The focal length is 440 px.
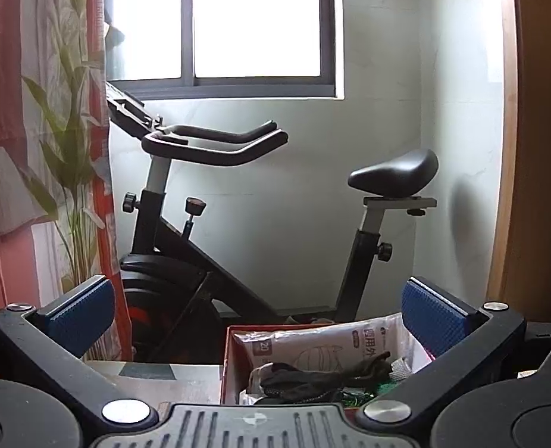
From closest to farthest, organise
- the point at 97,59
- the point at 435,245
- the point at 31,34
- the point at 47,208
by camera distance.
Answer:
1. the point at 31,34
2. the point at 47,208
3. the point at 97,59
4. the point at 435,245

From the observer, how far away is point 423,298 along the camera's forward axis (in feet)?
0.424

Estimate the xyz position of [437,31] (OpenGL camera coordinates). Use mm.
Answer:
(499, 571, -1197)

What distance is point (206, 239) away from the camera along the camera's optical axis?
1.488 meters

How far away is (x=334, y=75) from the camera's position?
1.481 metres

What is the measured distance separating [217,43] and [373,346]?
3.918 feet

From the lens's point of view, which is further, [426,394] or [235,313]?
[235,313]

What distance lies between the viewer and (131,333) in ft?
3.998

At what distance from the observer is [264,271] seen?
1520 mm

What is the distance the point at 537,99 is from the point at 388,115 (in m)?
0.649

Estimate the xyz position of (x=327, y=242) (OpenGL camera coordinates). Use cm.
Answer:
(17.5, -6.4, -149.8)

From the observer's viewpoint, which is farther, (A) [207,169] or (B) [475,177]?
(A) [207,169]

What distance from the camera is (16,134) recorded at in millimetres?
561

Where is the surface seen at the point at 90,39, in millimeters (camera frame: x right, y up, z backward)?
(-391, 383, -825)

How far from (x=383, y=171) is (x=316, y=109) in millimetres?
381

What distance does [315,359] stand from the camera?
2.261 feet

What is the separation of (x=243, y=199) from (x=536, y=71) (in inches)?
38.29

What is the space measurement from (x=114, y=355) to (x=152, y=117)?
2.078 ft

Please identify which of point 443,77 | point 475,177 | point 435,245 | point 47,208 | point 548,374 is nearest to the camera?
point 548,374

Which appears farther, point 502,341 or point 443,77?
point 443,77

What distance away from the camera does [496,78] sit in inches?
35.02

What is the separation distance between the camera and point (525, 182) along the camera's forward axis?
2.749ft

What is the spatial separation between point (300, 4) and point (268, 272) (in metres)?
0.954
